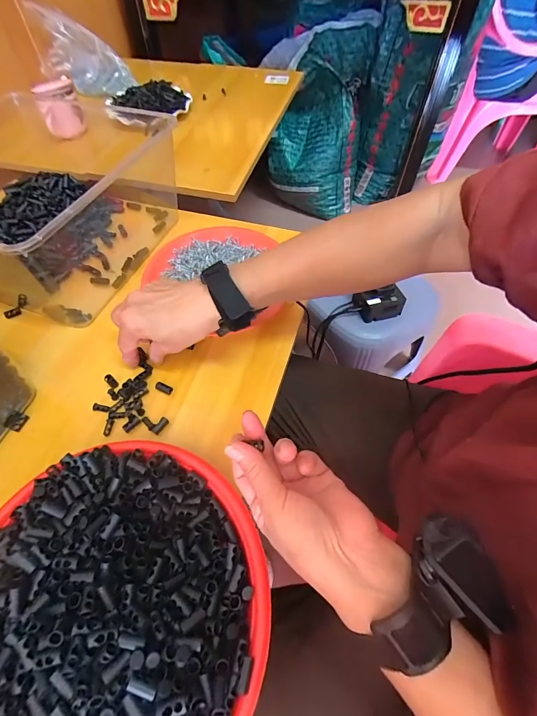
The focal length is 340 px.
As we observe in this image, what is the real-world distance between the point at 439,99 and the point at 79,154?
1.09m

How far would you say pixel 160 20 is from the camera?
946 mm

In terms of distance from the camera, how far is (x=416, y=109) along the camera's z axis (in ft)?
3.70

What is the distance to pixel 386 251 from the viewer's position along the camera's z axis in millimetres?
297

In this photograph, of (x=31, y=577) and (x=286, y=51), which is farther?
(x=286, y=51)

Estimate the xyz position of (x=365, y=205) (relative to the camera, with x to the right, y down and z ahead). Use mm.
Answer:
(404, -648, 1436)

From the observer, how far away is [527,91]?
3.859 feet

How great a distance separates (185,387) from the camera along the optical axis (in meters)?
0.38

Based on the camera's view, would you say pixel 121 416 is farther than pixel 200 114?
No

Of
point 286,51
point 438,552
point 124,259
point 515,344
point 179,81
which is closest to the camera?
point 438,552

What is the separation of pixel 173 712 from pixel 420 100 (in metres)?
1.44

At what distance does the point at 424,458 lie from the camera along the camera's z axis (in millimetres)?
342

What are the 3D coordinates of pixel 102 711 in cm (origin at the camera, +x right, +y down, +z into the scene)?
(-10.0, 21.1, 21.3)

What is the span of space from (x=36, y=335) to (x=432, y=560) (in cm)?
46.9

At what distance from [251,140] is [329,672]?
4.139 ft

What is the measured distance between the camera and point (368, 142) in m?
1.33

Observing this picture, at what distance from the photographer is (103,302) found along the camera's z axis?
0.45m

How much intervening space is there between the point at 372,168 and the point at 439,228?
1280 millimetres

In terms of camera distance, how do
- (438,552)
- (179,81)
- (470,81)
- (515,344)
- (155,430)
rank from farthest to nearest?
(470,81) → (179,81) → (515,344) → (155,430) → (438,552)

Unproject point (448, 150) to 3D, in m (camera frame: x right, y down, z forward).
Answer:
(0.775, -0.898, 1.473)

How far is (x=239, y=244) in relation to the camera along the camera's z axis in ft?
1.60

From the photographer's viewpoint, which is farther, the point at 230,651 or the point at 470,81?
the point at 470,81

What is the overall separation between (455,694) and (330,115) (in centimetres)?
145.8
